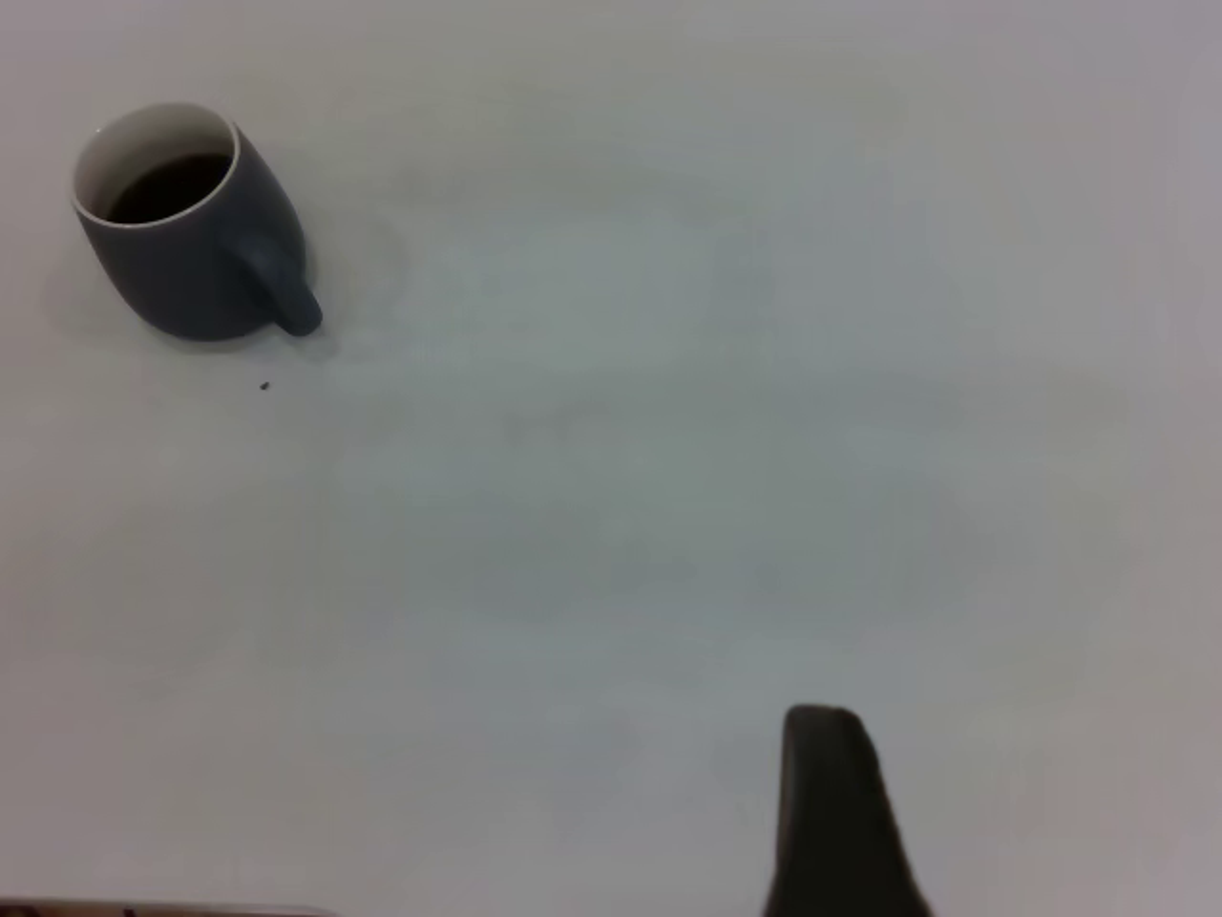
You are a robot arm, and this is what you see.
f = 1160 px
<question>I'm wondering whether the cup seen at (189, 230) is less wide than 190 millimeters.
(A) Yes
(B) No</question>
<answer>A</answer>
